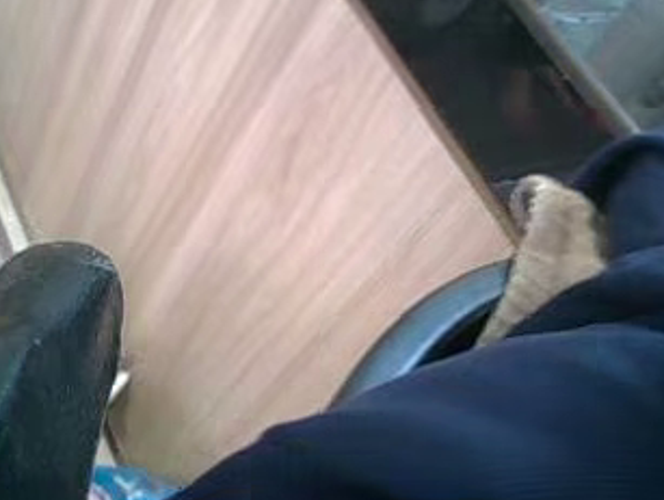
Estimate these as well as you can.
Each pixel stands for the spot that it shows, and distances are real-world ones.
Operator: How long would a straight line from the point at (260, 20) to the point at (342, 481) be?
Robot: 604 mm.
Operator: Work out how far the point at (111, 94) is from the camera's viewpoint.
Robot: 857 mm.
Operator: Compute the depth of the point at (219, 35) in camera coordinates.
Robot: 714 mm.
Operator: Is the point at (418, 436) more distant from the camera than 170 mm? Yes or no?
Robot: No.
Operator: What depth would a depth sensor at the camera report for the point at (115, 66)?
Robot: 843 mm.
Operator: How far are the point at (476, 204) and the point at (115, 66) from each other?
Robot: 459 mm.
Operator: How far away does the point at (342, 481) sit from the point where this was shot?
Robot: 103 mm.
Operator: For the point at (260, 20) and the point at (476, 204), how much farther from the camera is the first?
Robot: 141 mm.
